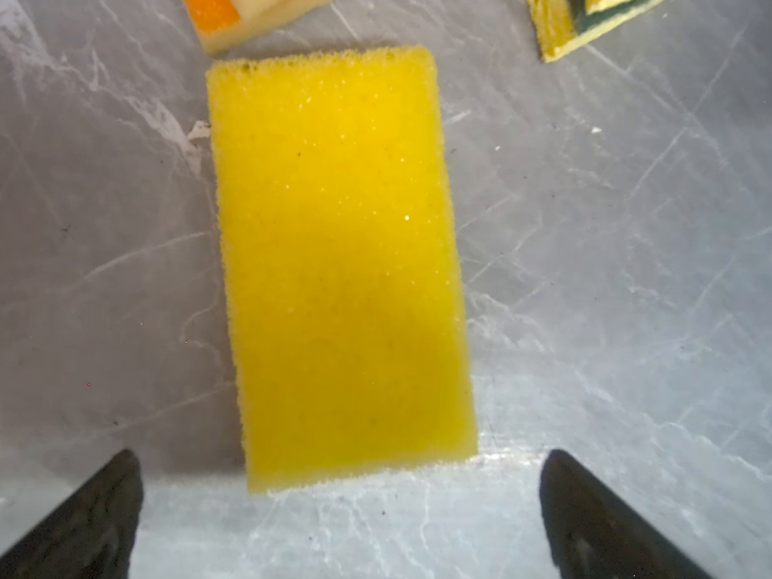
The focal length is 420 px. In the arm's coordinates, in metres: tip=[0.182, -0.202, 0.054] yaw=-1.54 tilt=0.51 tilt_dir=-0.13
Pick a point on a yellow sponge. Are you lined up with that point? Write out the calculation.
Yellow sponge: at (335, 202)
Spot straight below the gripper: (332, 439)
Offset right in the picture ≈ 0.000 m
Offset up in the picture ≈ 0.062 m
Picture right, in the arm's axes = (cos(yaw), sin(yaw)) = (cos(-1.54), sin(-1.54)) = (0.031, -1.000)
Picture up, in the arm's axes = (-sin(yaw), cos(yaw)) = (1.000, 0.031)
Move = offset right * picture right + offset up * picture up = 0.000 * (0.031, -1.000) + 0.062 * (1.000, 0.031) = (0.062, 0.002) m
New position = tip + move = (0.182, -0.202) + (0.062, 0.002) = (0.244, -0.200) m
Length of the move = sqrt(0.062^2 + 0.002^2) = 0.062 m
Lined up (within 0.02 m)? 0.062 >= 0.02, so no
